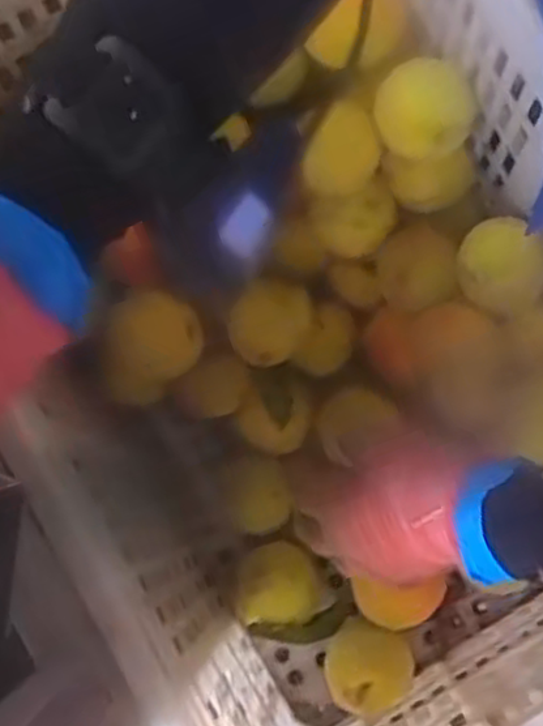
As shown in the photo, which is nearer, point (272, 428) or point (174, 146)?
point (174, 146)

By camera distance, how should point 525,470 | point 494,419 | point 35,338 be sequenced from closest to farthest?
1. point 35,338
2. point 525,470
3. point 494,419

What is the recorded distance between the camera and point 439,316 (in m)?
0.577

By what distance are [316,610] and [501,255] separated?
0.276m

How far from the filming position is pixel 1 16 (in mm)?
518

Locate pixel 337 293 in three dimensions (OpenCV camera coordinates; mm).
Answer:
(49, -51, 625)

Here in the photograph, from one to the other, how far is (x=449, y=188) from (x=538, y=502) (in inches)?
10.96

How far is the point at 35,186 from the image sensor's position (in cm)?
27.4

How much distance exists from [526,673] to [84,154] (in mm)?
380

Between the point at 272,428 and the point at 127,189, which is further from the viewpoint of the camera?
the point at 272,428

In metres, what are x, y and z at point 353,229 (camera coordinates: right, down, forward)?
(0.057, -0.093, 0.588)

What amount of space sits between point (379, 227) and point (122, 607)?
1.050 ft

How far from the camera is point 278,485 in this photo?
61.6 cm

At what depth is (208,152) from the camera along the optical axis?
0.956 feet

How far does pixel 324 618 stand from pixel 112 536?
0.229 meters

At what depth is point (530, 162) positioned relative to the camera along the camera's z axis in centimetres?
50.5

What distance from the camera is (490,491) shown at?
1.326ft

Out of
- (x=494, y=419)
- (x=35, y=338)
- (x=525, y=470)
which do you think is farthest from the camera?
(x=494, y=419)

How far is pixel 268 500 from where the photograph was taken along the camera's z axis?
61.7 cm

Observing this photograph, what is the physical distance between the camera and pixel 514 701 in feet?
1.508

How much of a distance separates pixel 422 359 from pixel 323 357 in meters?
0.075

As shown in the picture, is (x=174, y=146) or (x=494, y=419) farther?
(x=494, y=419)

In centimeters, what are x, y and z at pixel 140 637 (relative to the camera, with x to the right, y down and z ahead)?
(-6.0, 12.7, 39.4)
